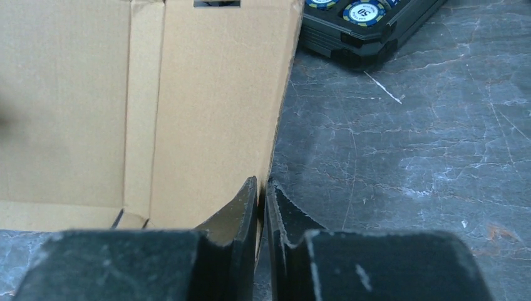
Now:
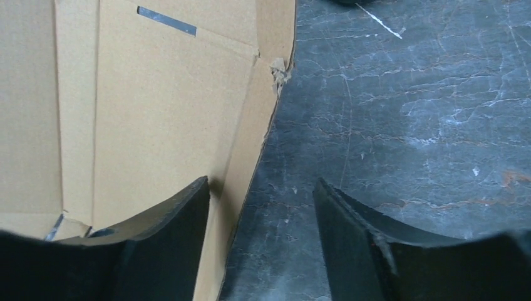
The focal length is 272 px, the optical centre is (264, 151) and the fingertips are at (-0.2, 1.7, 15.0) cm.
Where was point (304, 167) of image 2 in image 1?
[311, 207]
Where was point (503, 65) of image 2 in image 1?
[486, 134]
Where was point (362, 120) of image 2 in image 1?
[365, 170]
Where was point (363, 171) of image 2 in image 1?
[364, 215]
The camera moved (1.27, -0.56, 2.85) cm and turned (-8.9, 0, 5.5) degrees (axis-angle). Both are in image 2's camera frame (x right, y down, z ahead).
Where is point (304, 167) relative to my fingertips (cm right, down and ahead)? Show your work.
Same point in image 1: (311, 207)
Lens distortion: small
With the camera's turn undone = (311, 207) rotated by (8.9, 0, -5.5) degrees = (313, 159)
Shift in x = 313 − 304 = 9 px, too small to triangulate
Estimated depth ≈ 21.5 cm
Right of the camera = (x − centre x) × depth ÷ focal length = (304 − 264) × 21.5 ÷ 272 = 3.2 cm
Down from the camera = (y − centre y) × depth ÷ focal length = (167 − 151) × 21.5 ÷ 272 = 1.3 cm
From the fingertips = (right, down, depth) − fingertips = (3.2, 1.3, 21.5) − (-0.2, 1.7, 15.0) = (3.4, -0.4, 6.5) cm
Would the fingertips close on that exact spot? no
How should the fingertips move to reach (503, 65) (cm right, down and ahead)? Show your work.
Same point in image 1: (486, 134)
Lens distortion: small
With the camera's turn undone = (486, 134) rotated by (8.9, 0, -5.5) degrees = (488, 69)
Shift in x = 488 − 503 = -15 px
Pixels from centre = 488 − 264 = 224 px
Depth = (focal length × move right − pixels from centre × move ahead) ÷ shift = (272 × 1.27 − 224 × 2.85) ÷ (-15) = (345.44 − 638.4) ÷ (-15) = -292.96 ÷ (-15) = 19.5 cm
Right of the camera ≈ 17.4 cm
Down from the camera ≈ -6.2 cm
From the fingertips = (right, down, depth) − fingertips = (17.4, -6.2, 19.5) − (-0.2, 1.7, 15.0) = (17.6, -7.9, 4.5) cm
Would the fingertips close on that exact spot? no
